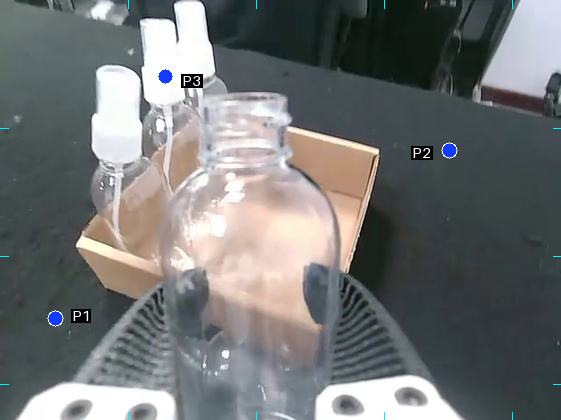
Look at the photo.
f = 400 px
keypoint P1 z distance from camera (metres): 0.25
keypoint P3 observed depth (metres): 0.23
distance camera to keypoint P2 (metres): 0.34
